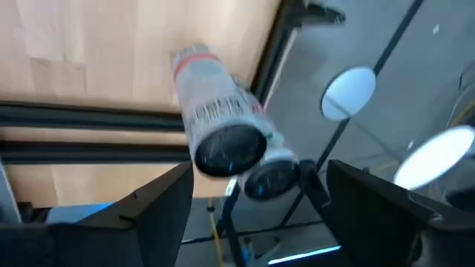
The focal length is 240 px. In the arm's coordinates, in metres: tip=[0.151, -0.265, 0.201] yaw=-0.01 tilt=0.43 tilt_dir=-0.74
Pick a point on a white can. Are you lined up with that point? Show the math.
White can: at (223, 129)
Where the gripper would land: (183, 42)
Error right in the image ≈ 0.001 m
Error up in the image ≈ -0.016 m
Image right, in the arm's axes = (cos(yaw), sin(yaw)) = (cos(-0.01), sin(-0.01)) = (1.000, -0.010)
Image up, in the arm's axes = (-sin(yaw), cos(yaw)) = (0.010, 1.000)
Move = error right · image right + error up · image up = 0.001 · (1.000, -0.010) + (-0.016) · (0.010, 1.000) = (0.001, -0.016) m
Target = tip + move = (0.151, -0.265) + (0.001, -0.016) = (0.152, -0.281) m
Distance to move = √(0.001² + (-0.016)²) = 0.016 m
Lined up (within 0.02 m)? 0.016 < 0.02, so yes
